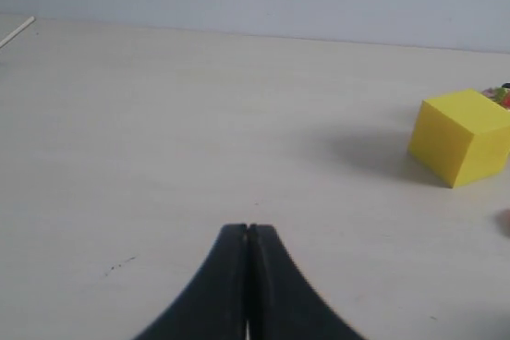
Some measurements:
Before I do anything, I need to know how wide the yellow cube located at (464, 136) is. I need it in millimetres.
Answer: About 87 mm.
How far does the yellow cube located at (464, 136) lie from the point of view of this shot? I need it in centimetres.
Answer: It's about 37.7 cm away.
